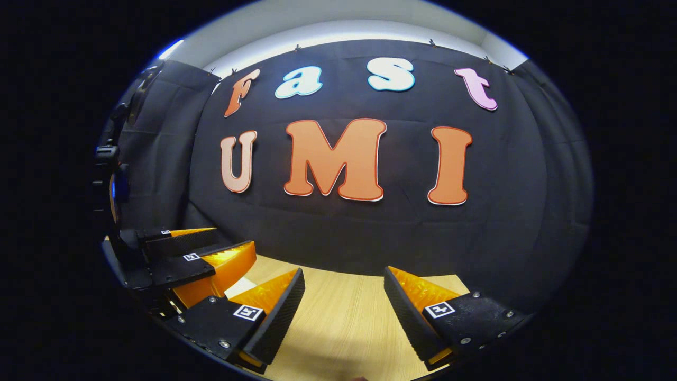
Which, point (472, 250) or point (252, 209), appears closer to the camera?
point (472, 250)

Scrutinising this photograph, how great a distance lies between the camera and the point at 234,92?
62.4 centimetres

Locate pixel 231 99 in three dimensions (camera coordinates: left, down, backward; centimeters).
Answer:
(59.7, -59.6, -63.2)

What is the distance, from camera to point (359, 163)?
51.6 centimetres

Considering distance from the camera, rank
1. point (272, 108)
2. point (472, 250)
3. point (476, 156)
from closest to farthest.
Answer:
point (476, 156), point (472, 250), point (272, 108)

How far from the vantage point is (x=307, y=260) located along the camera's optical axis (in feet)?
2.15

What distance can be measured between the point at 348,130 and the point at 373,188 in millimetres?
225

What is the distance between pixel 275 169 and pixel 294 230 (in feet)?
0.89

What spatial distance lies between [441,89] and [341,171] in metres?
0.51

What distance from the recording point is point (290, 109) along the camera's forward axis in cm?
55.8

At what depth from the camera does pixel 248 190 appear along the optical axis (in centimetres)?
64.2

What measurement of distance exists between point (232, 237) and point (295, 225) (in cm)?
39.9

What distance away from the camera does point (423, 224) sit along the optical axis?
51.4cm

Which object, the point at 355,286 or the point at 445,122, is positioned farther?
the point at 355,286

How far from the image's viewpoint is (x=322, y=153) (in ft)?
1.77

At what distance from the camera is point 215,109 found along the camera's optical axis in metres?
0.67

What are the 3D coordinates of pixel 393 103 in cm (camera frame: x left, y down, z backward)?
(-17.4, -35.1, -46.9)

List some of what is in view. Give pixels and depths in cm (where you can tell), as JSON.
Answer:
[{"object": "light wooden table", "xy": [344, 317], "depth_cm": 37.5}, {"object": "suitcase", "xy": [238, 287]}]
